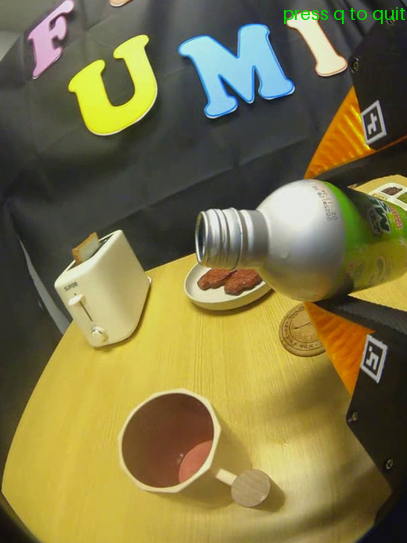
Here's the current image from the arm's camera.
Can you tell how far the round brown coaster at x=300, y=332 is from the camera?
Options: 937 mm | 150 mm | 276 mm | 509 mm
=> 276 mm
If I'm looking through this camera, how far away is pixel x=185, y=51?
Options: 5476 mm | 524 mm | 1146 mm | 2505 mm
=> 524 mm
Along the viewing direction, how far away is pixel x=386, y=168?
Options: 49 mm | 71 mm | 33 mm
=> 71 mm
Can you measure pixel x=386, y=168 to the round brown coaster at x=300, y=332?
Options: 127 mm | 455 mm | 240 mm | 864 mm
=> 240 mm
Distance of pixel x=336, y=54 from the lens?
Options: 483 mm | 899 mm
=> 483 mm
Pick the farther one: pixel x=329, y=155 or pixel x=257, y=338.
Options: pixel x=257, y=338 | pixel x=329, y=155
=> pixel x=257, y=338
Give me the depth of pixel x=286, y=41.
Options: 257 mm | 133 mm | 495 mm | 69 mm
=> 495 mm
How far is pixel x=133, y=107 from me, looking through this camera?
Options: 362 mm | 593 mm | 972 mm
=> 593 mm
